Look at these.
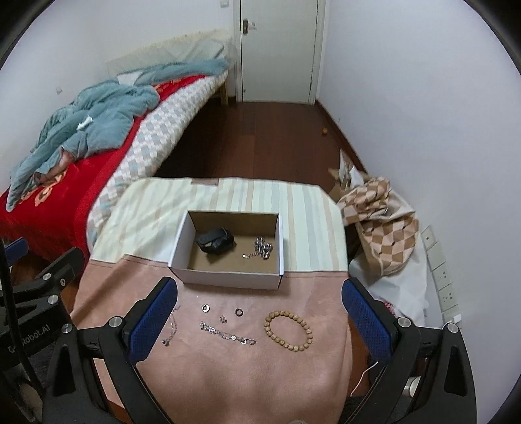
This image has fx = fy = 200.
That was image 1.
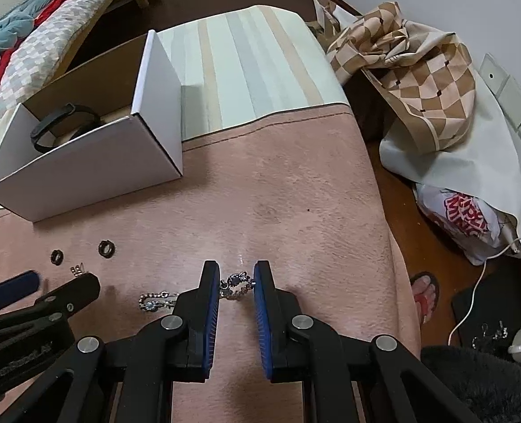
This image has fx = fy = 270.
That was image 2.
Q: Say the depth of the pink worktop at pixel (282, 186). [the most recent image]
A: It's about 0.179 m away.
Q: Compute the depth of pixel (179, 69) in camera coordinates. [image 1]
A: Close to 1.333 m.
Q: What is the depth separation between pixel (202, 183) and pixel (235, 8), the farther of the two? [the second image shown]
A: Pixel (235, 8) is 1.027 m farther back.
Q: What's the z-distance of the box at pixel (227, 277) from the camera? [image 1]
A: It's roughly 0.301 m from the lens.
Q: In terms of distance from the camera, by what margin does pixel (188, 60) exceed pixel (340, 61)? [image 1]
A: Something like 0.280 m.
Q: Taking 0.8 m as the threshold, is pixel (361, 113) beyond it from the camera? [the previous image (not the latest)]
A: yes
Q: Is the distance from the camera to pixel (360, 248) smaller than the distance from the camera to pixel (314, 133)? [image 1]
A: yes
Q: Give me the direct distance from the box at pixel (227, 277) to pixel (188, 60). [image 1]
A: Around 2.199 m.
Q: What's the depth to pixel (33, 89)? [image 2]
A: 0.430 m from the camera.
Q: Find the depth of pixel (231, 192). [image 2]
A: Roughly 0.184 m from the viewpoint.
